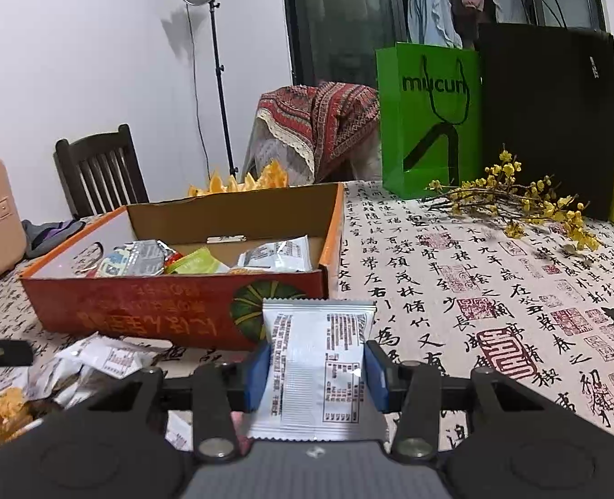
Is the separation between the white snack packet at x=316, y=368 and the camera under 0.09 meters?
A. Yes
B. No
B. No
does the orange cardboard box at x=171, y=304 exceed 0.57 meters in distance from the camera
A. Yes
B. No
B. No
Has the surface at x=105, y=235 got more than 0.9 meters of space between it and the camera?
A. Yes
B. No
B. No
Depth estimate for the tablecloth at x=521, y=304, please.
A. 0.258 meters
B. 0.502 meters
A. 0.258 meters
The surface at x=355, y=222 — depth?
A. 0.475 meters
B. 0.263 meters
A. 0.475 meters
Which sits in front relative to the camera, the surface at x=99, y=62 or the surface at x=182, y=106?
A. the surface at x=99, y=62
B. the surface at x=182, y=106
A. the surface at x=99, y=62
